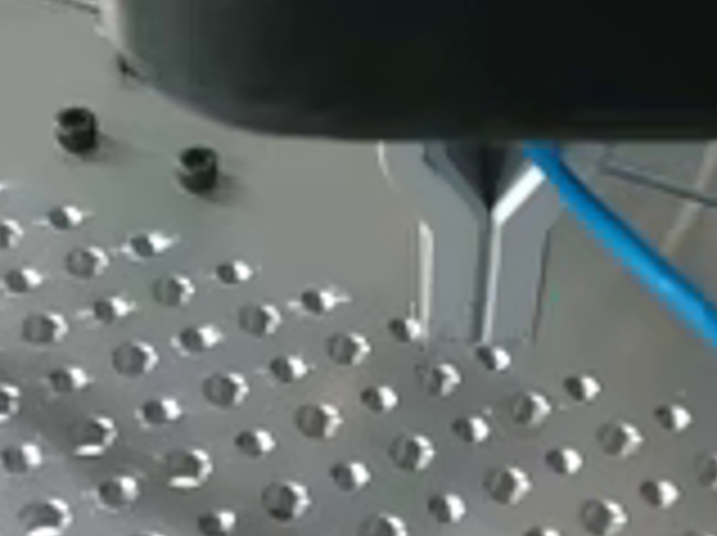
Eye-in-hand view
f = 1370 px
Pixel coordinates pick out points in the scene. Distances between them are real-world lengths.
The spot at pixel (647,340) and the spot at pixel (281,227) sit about 86 mm from each other.
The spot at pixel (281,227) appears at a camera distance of 312 mm.
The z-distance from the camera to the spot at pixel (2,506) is 256 mm.
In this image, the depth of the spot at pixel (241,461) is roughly 270 mm.
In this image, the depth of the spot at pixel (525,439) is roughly 284 mm.
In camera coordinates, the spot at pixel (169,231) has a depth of 307 mm.
